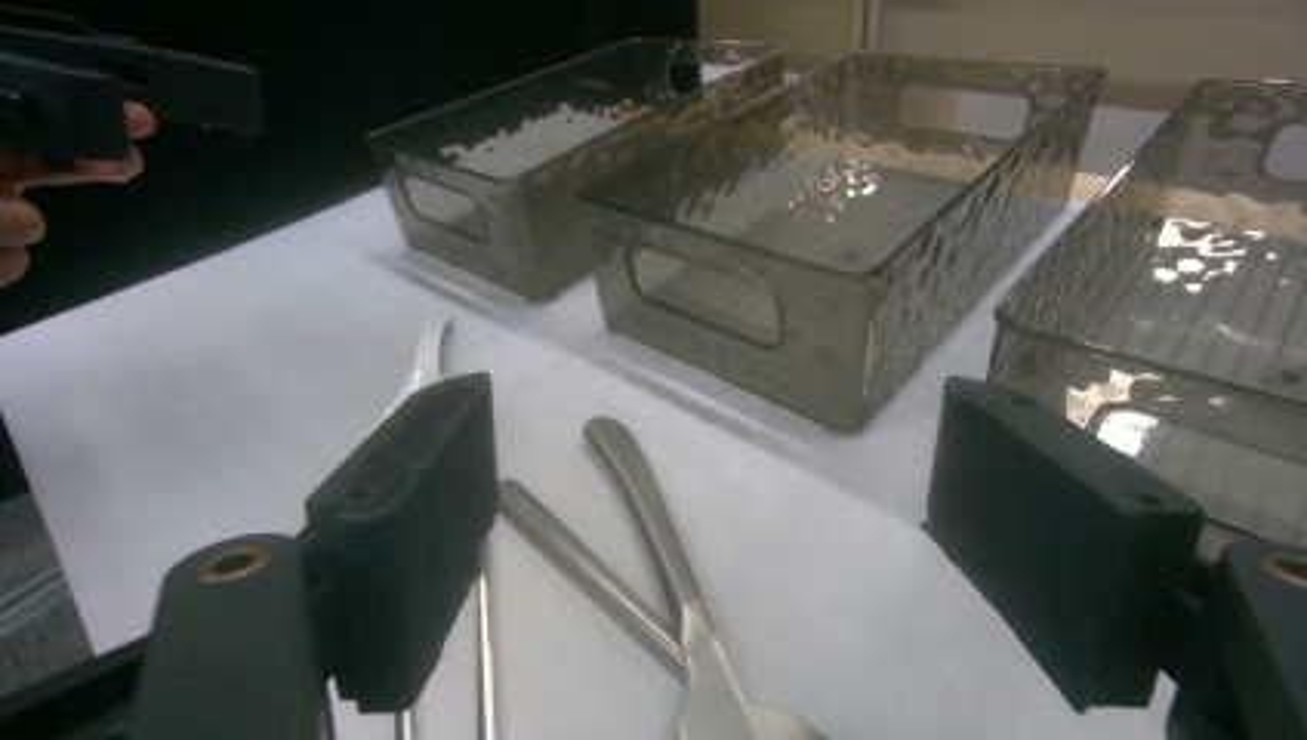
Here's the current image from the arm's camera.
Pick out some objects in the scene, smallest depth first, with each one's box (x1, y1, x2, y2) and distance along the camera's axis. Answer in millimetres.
1. silver metal utensil: [586, 419, 820, 740]; 186 mm
2. silver metal utensil: [499, 481, 826, 740]; 263 mm
3. clear gray plastic bin: [989, 83, 1307, 546]; 308 mm
4. silver metal utensil: [379, 321, 496, 740]; 347 mm
5. clear gray plastic bin: [370, 37, 783, 302]; 349 mm
6. clear gray plastic bin: [580, 52, 1104, 429]; 395 mm

